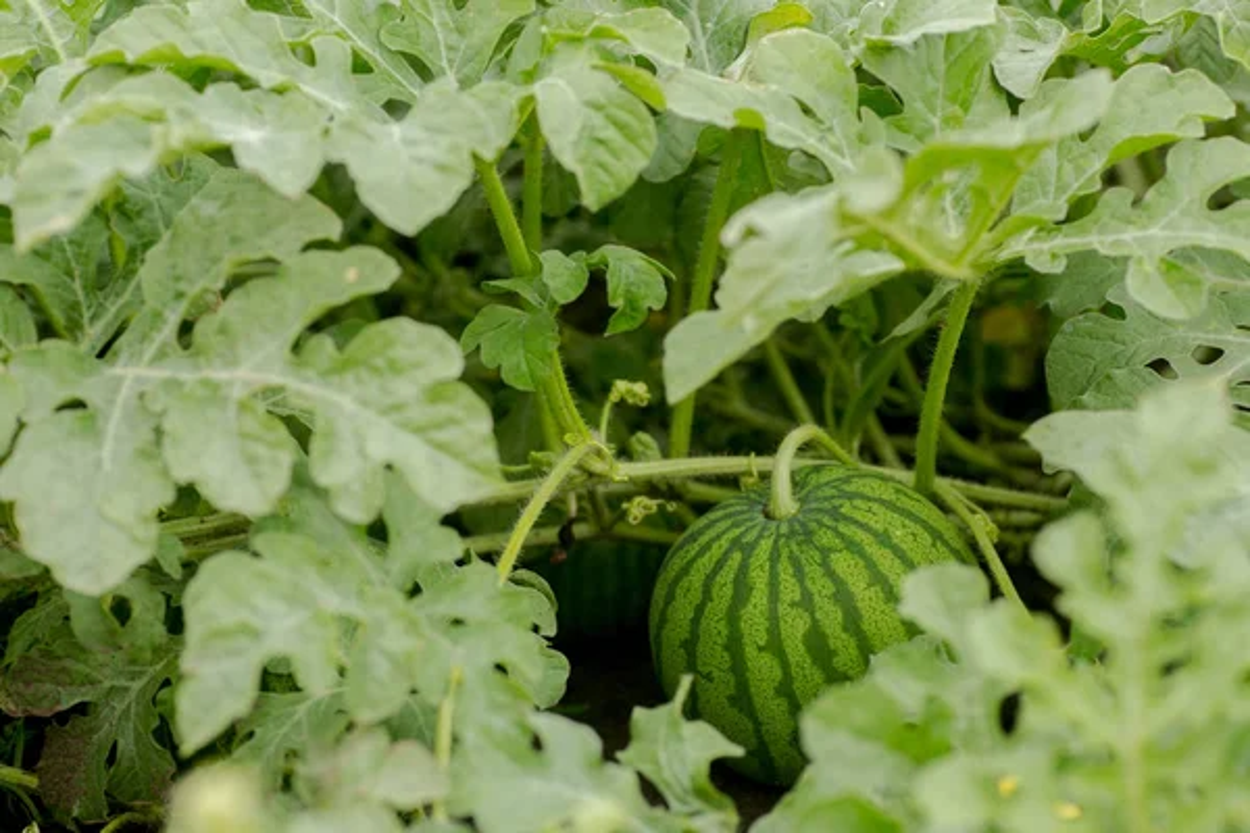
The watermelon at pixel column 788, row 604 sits 1.35 meters from the camera.
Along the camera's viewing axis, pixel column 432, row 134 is 1.16 meters out.
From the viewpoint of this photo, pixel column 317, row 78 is 1.24 meters away.
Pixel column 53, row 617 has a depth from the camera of 1.32 meters.
